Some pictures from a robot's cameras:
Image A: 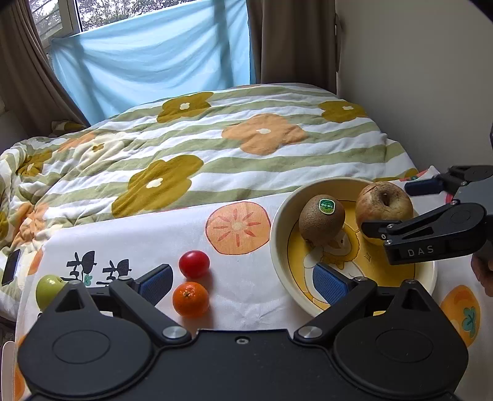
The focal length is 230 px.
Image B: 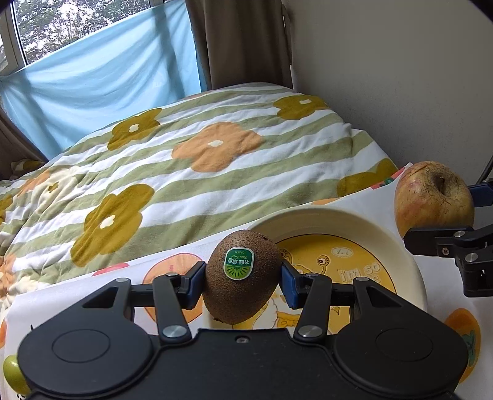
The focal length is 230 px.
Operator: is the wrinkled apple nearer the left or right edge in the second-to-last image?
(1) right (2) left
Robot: (1) right
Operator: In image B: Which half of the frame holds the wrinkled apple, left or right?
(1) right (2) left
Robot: (1) right
